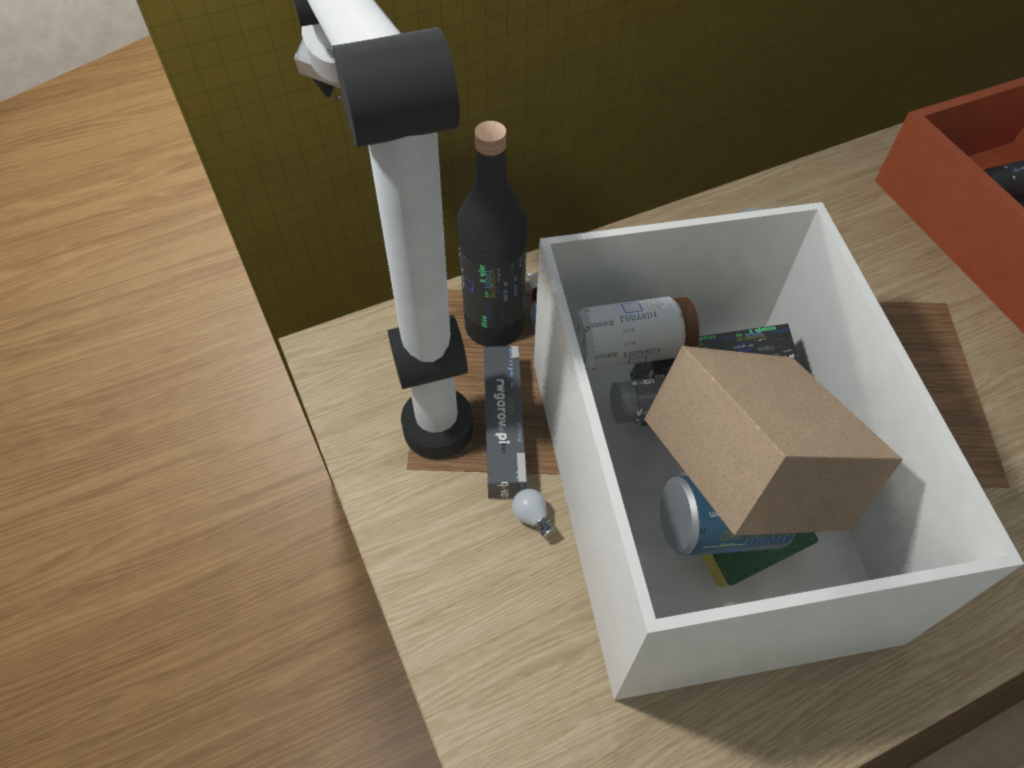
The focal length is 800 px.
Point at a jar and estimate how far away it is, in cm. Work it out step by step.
Position in the image: (636, 331)
Edge pixels: (633, 301), (641, 361)
Apparent size = √((641 - 633)² + (361 - 301)²) = 61 px
Real size ≈ 6.0 cm
Distance from the camera = focal length × real size / apparent size = 800 × 6.0 / 61 = 78.7 cm
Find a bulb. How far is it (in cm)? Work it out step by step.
Position in the image: (533, 511)
Edge pixels: (523, 490), (538, 530)
Apparent size = √((538 - 523)² + (530 - 490)²) = 43 px
Real size ≈ 4.5 cm
Distance from the camera = focal length × real size / apparent size = 800 × 4.5 / 43 = 83.7 cm
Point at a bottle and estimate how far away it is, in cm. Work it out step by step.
Position in the image: (492, 246)
Edge pixels: (458, 234), (526, 234)
Apparent size = 526 - 458 = 68 px
Real size ≈ 7.3 cm
Distance from the camera = focal length × real size / apparent size = 800 × 7.3 / 68 = 85.9 cm
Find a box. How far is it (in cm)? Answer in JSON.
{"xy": [504, 422], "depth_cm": 89.7}
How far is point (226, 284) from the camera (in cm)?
215.8
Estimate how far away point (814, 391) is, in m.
0.74
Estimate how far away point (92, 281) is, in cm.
216.1
